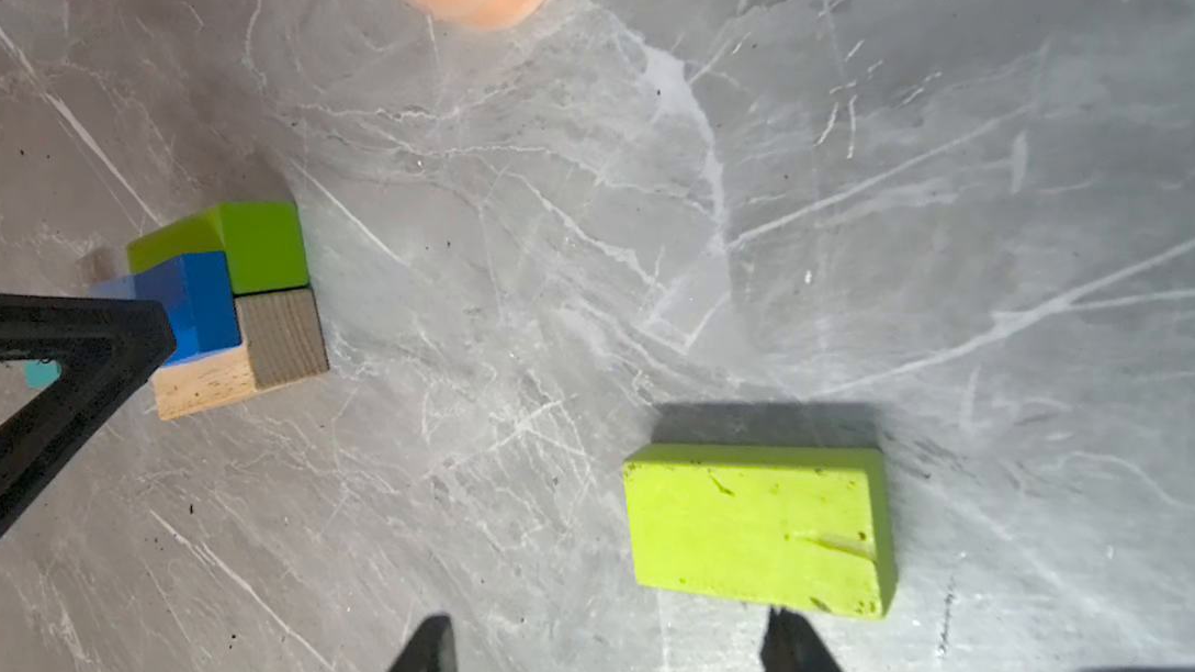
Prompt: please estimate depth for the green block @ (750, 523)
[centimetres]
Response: 16.9 cm

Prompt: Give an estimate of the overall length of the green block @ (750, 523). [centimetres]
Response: 6.2 cm

